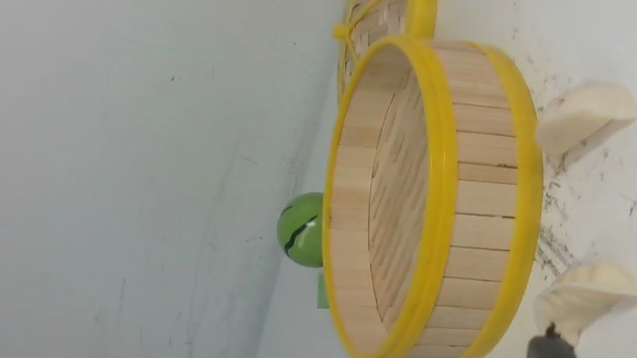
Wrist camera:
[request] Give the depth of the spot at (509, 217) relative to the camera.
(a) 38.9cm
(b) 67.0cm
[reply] (a)
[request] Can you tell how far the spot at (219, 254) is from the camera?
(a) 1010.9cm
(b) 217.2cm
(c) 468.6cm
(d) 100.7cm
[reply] (d)
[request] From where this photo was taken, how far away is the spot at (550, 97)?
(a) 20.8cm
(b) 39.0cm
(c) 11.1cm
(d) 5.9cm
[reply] (b)
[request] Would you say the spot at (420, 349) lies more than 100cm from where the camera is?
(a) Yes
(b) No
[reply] (b)
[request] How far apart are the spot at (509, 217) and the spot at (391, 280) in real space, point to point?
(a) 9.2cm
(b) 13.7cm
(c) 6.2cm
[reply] (b)
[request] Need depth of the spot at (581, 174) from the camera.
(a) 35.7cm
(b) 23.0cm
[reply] (a)
